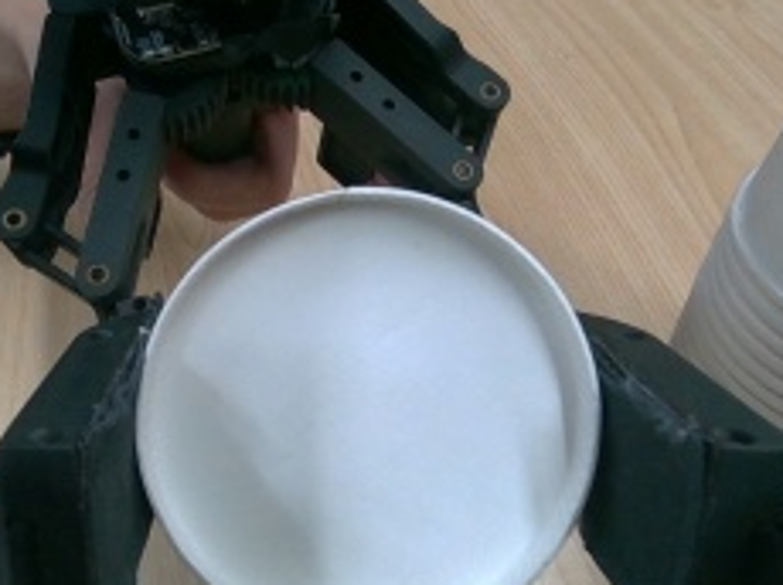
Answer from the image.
A gripper closing on the white paper cup seen at (369, 399) needs an opening of about 0.052m.
